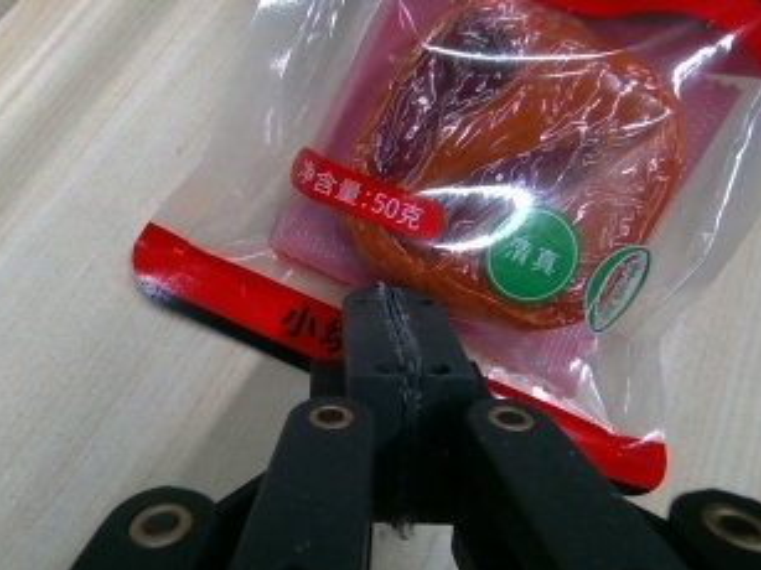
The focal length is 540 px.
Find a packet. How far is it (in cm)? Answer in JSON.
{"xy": [511, 154], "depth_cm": 10.0}
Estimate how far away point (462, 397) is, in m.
0.071
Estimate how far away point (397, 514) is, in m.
0.076
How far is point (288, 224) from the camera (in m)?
0.116
